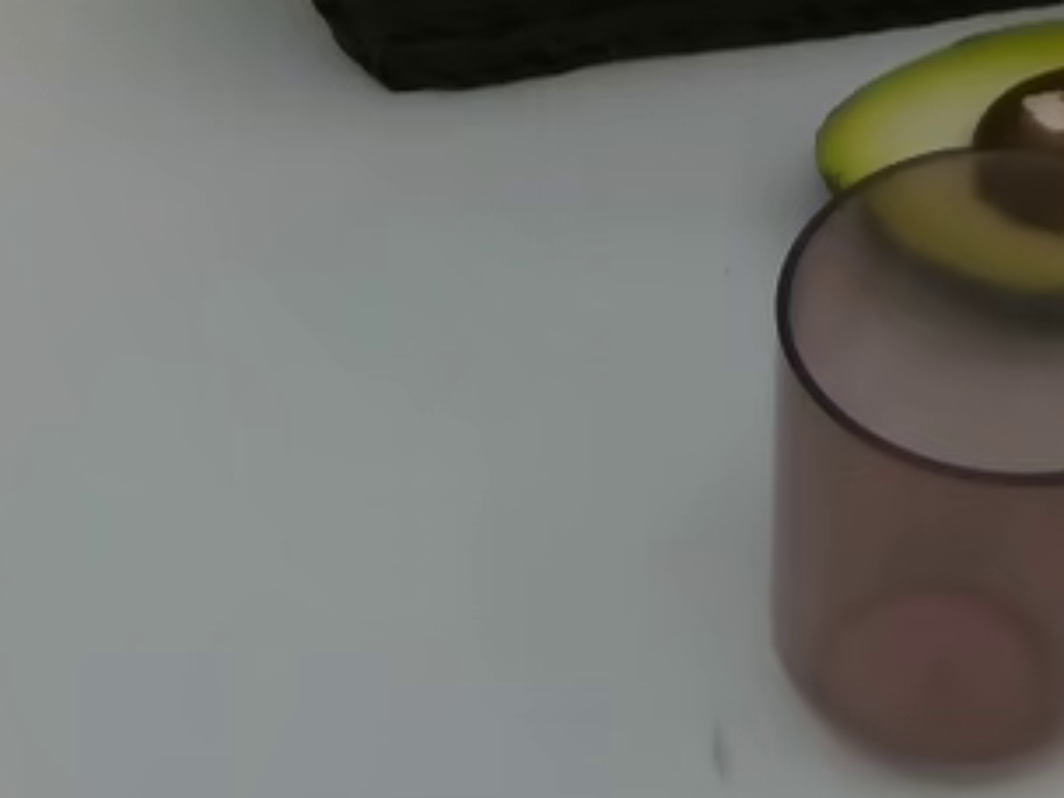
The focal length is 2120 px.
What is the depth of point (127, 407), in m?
0.43
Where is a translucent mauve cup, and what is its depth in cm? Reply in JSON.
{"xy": [1002, 512], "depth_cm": 30.3}
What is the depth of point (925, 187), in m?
0.33
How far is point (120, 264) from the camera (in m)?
0.46
